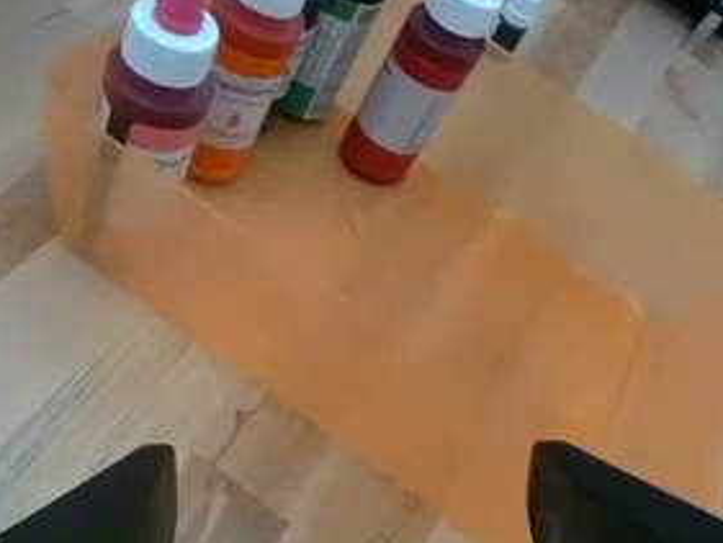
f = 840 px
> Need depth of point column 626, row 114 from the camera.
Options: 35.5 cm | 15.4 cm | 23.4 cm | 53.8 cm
53.8 cm
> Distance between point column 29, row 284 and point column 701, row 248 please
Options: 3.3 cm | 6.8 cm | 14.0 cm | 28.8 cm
28.8 cm
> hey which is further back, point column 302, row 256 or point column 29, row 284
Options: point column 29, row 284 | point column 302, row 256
point column 302, row 256
